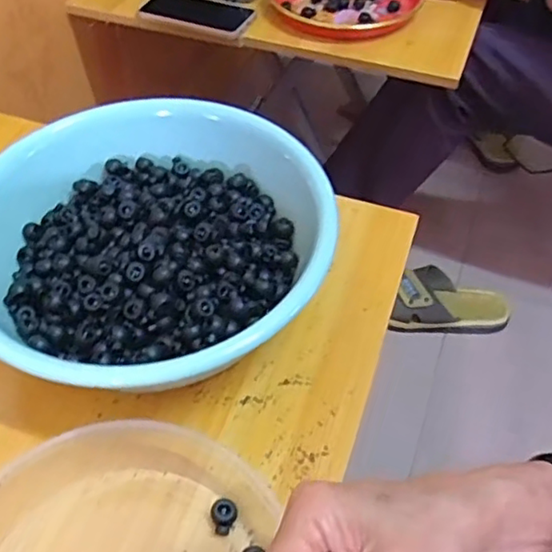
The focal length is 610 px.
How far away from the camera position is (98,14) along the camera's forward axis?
33.63 inches

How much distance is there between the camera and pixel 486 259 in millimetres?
1323

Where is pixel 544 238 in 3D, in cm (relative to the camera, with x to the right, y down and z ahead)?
(54.4, -8.0, 128.0)

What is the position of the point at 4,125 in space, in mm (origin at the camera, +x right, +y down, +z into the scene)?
(-320, -177, 684)

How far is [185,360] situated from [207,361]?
0.048 feet

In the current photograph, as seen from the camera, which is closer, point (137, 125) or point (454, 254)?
point (137, 125)

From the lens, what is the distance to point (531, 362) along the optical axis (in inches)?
43.45

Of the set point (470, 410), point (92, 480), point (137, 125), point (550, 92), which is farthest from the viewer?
point (470, 410)

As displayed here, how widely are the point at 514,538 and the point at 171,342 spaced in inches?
10.18

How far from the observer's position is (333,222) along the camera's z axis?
455 mm

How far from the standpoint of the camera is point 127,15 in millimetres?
843

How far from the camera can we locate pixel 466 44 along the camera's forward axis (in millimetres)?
867

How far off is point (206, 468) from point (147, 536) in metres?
0.06

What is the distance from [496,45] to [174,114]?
51.5 centimetres

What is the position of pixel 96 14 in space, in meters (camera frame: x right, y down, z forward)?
(-0.265, -0.385, 0.855)

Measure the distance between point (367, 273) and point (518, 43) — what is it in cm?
48.5

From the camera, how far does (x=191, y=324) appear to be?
0.47 m

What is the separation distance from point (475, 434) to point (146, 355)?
0.81 meters

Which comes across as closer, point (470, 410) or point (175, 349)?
point (175, 349)

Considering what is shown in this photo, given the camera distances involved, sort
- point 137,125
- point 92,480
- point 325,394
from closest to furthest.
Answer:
point 92,480, point 325,394, point 137,125

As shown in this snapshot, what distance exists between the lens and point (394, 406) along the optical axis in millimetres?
1081

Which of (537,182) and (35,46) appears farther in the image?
(537,182)

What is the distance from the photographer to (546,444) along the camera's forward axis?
43.42 inches
